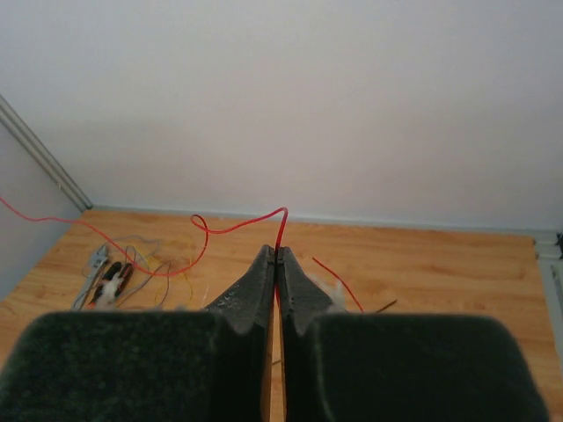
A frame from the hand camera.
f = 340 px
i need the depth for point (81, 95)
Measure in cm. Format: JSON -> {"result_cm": 72.5}
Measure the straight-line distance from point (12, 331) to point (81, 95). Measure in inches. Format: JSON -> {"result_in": 21.0}
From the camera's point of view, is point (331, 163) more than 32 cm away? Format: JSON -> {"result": true}
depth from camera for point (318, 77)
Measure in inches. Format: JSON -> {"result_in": 21.0}
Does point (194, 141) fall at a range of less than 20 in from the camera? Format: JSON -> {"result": false}
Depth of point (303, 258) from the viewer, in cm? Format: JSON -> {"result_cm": 67.8}
